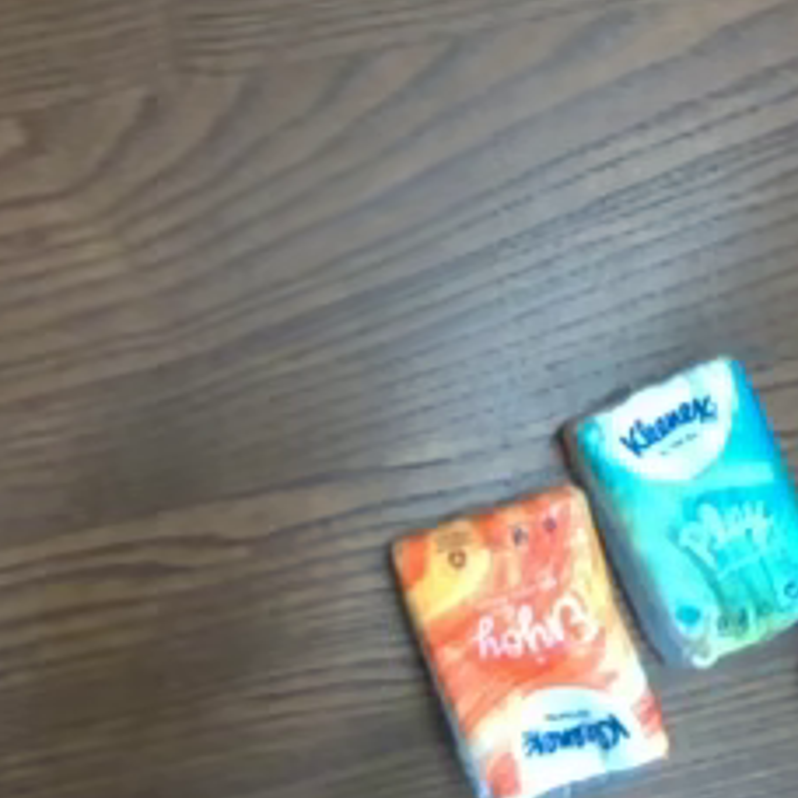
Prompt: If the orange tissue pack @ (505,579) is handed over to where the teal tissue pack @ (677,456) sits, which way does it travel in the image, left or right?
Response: right

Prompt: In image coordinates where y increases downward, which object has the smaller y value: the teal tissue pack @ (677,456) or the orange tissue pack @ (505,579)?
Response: the teal tissue pack

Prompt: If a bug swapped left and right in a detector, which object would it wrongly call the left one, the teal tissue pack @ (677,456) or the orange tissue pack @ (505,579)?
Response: the teal tissue pack

